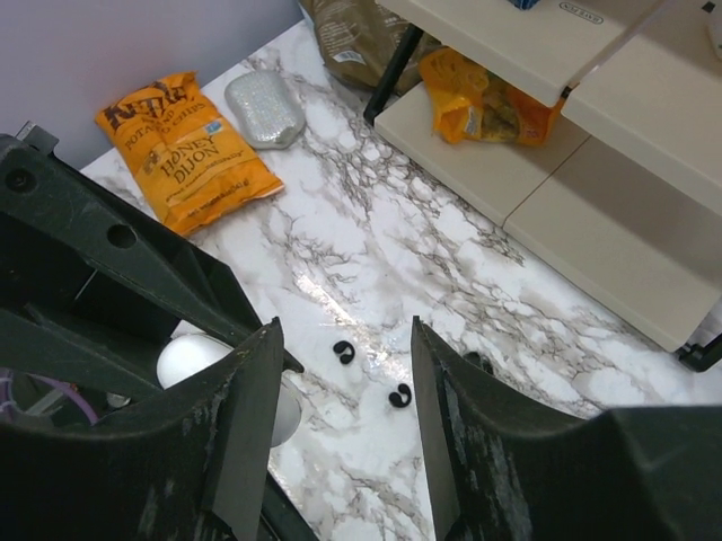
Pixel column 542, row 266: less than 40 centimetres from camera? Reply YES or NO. NO
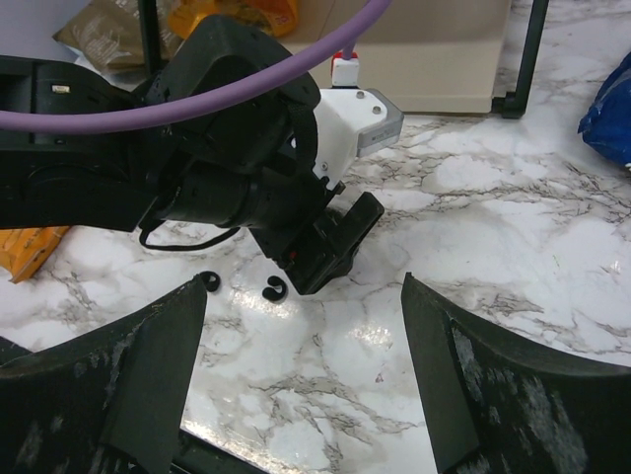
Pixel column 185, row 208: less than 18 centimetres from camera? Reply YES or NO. NO
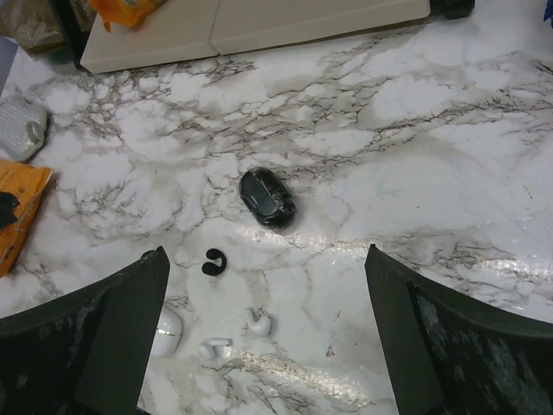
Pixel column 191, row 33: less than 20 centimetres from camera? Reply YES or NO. NO
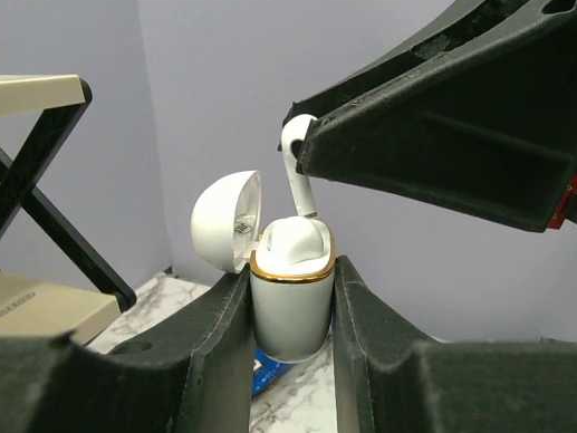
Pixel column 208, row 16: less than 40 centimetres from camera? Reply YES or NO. NO
